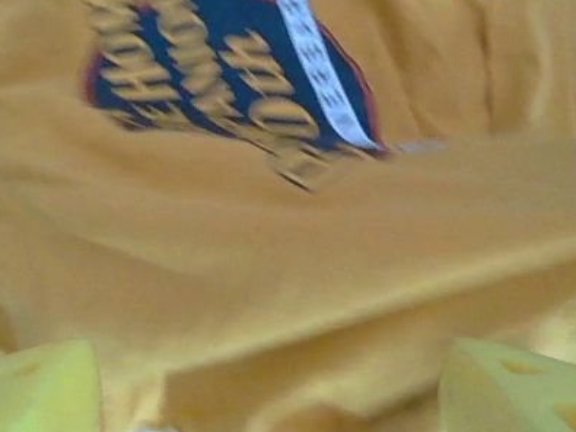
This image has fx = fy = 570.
**Along the direction of approach, how far does the cloth @ x=260, y=98 lie ahead of the tips?
A) 3.7 in
B) 8.6 in
C) 5.7 in**
B

**Sighting down the gripper, is the cloth @ x=260, y=98 within 0.96 in of that line?
A) No
B) Yes**
A

